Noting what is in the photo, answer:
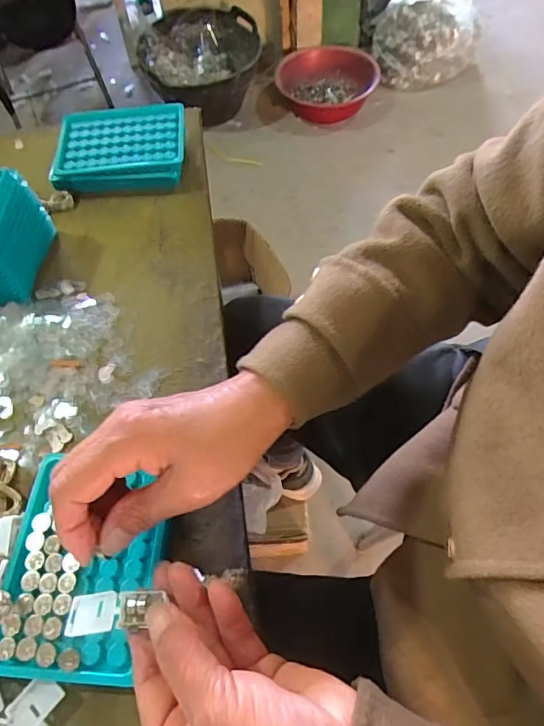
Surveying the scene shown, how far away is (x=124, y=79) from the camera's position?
1.812 metres

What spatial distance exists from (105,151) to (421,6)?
5.409 feet

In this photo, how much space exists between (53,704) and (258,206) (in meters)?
1.406

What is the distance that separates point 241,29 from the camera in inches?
62.67

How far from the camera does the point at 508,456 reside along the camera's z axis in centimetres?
24.2

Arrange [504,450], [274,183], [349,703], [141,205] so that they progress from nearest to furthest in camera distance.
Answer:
1. [349,703]
2. [504,450]
3. [141,205]
4. [274,183]

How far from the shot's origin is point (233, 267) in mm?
1127

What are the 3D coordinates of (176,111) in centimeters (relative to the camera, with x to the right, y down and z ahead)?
(-9.9, -26.1, 49.1)

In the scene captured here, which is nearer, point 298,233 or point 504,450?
point 504,450

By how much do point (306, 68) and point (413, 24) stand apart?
381 mm

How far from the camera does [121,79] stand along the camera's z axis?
71.32 inches

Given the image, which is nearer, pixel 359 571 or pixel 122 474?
pixel 122 474

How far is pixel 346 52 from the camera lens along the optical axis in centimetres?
174.9

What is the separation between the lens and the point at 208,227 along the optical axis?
45.8cm

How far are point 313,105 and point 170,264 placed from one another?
57.25 inches

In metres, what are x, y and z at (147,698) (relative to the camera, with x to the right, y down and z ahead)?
(-0.061, 0.163, 0.229)

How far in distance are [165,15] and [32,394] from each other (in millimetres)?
1830

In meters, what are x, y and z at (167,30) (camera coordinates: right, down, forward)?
(-0.375, -1.186, 1.691)

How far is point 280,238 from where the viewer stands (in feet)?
4.476

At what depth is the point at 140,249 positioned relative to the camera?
44.5 cm

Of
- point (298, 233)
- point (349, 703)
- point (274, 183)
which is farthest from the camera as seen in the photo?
point (274, 183)

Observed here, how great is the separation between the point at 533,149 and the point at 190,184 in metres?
0.337

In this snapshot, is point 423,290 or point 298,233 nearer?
point 423,290
